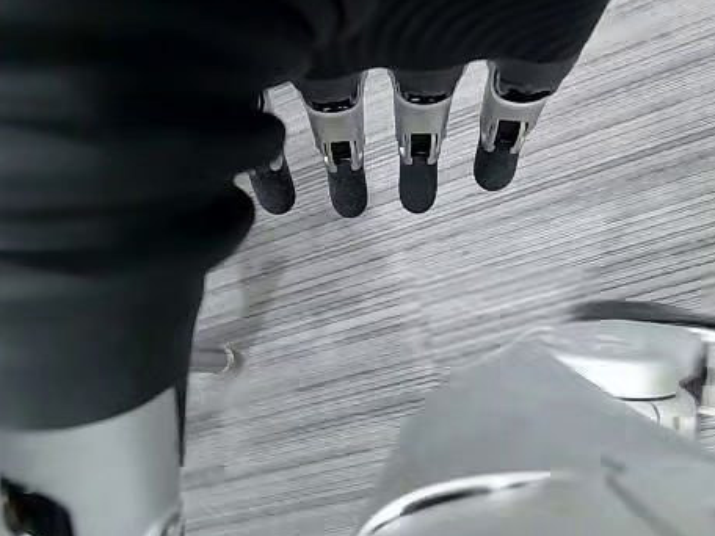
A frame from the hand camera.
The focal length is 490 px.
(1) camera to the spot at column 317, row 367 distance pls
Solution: 27.5 inches.
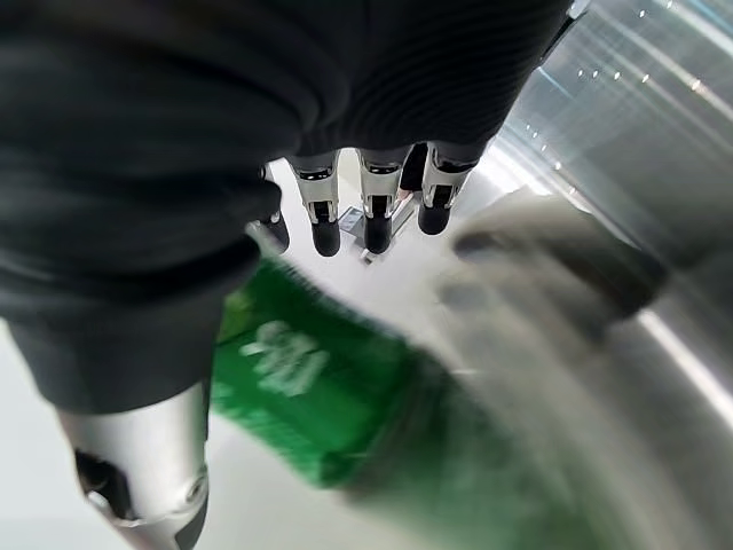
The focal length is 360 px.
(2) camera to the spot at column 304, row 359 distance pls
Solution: 4.2 inches.
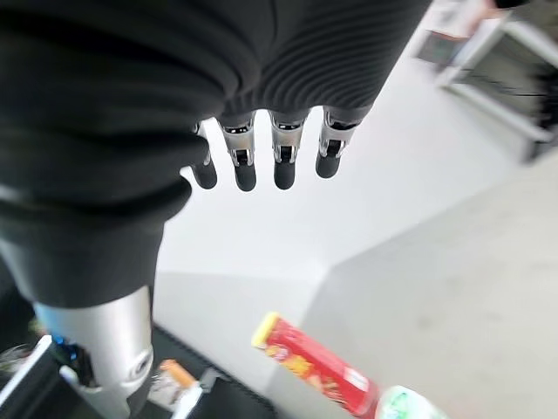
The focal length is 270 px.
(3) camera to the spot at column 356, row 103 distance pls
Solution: 3.1 inches.
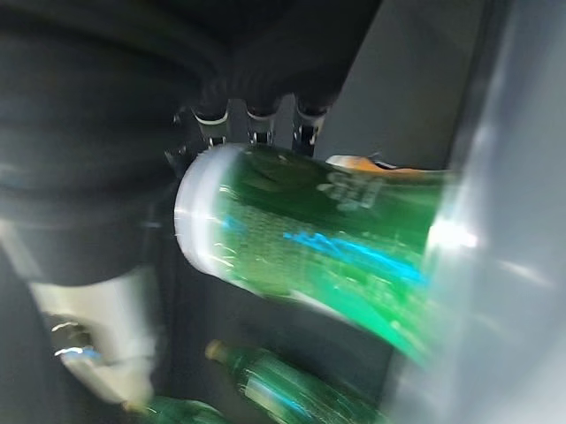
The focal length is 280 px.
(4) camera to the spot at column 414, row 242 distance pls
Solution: 2.5 inches.
